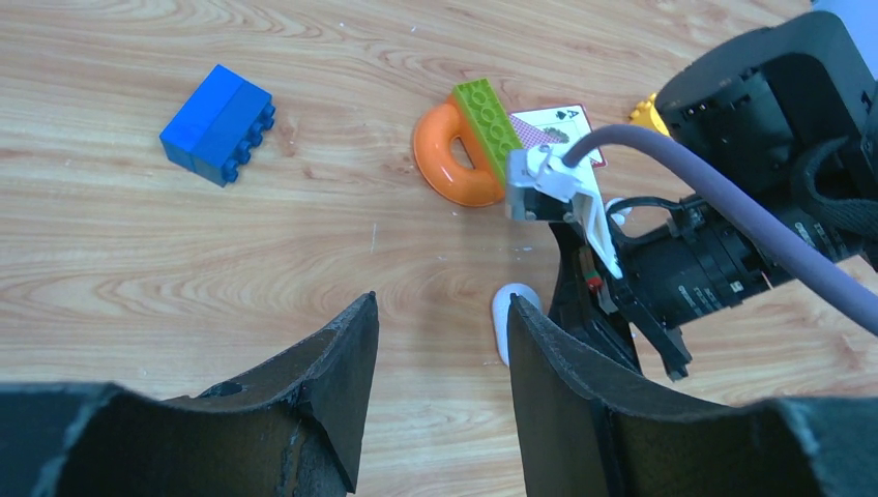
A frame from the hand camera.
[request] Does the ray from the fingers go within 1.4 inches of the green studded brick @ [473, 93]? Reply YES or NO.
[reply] NO.
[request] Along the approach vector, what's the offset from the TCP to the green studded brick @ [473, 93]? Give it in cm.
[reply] Roughly 24.6 centimetres.
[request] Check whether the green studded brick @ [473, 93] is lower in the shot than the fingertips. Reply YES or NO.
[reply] NO.
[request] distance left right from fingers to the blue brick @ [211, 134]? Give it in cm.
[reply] 14.5 centimetres to the left.
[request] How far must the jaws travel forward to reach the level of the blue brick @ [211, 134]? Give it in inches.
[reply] Roughly 5.9 inches.
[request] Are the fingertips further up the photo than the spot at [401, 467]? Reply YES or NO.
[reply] YES.
